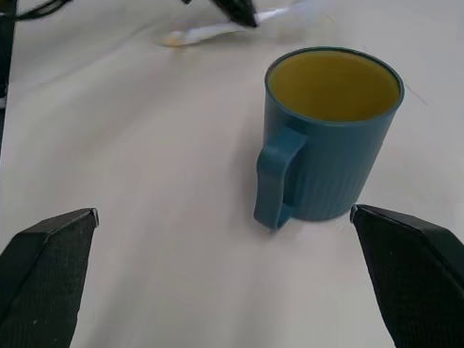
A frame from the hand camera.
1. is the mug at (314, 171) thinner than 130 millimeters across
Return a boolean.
true
